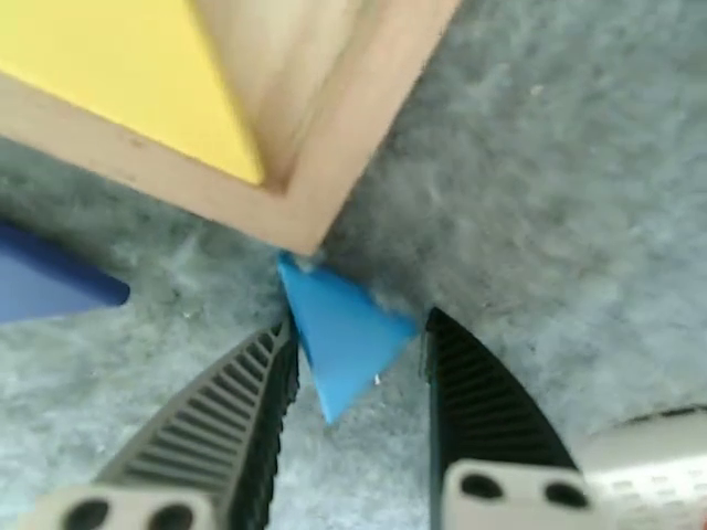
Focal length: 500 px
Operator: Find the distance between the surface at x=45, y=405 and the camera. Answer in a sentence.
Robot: The camera sees the surface at x=45, y=405 at a depth of 5 inches.
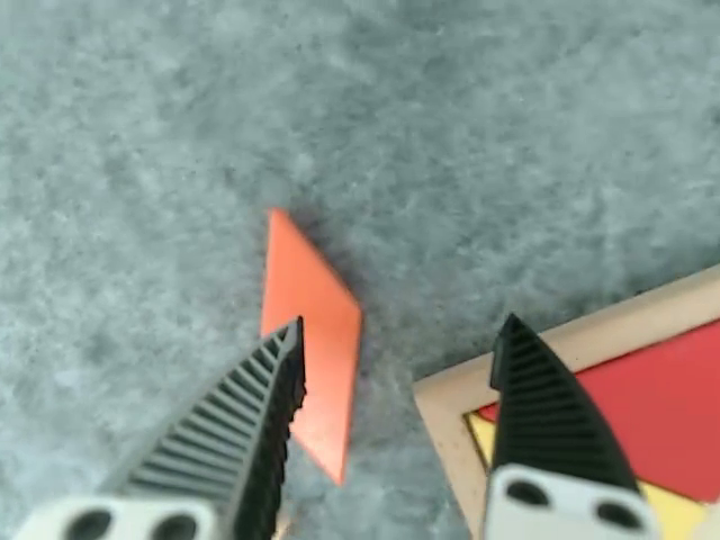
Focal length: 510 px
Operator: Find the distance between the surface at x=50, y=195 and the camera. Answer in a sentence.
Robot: The camera sees the surface at x=50, y=195 at a depth of 5 inches.
